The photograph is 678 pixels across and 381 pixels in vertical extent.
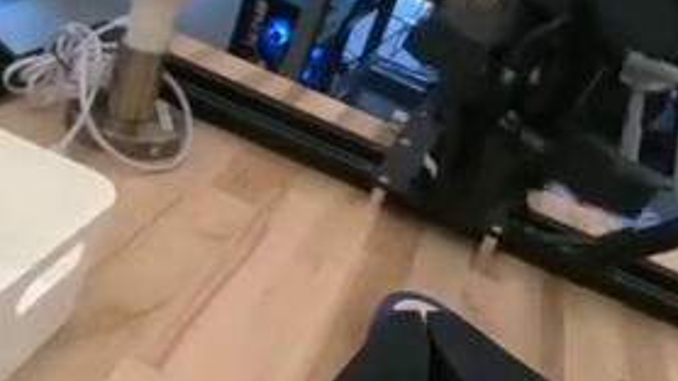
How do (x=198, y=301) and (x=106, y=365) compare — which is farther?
(x=198, y=301)

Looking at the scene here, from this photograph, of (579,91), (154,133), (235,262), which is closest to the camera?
(579,91)

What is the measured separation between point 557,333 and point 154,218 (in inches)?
12.58

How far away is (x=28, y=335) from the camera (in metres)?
0.392

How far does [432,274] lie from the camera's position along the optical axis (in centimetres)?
62.9

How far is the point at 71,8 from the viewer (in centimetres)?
311.8

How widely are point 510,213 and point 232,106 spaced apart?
275 millimetres

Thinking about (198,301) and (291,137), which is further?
(291,137)

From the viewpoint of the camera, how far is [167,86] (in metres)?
0.695

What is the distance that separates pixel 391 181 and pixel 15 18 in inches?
100.37

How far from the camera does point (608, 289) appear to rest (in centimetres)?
70.1

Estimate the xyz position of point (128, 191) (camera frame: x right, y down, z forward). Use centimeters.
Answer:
(-15.5, 0.1, 58.5)

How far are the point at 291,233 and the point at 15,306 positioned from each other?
28.1 cm

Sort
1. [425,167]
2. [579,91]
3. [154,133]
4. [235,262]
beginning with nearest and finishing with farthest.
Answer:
[579,91] → [235,262] → [154,133] → [425,167]

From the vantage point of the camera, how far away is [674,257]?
0.821m

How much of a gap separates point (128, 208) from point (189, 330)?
13.1cm

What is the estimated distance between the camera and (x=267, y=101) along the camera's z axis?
77.5 cm

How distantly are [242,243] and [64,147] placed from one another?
153 mm

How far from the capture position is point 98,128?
2.034ft

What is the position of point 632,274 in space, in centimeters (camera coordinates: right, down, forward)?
(27.0, 7.7, 71.8)

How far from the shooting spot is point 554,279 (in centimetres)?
69.3

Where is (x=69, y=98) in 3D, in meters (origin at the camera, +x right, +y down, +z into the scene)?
(-0.216, -0.073, 0.640)

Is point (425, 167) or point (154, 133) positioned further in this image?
point (425, 167)
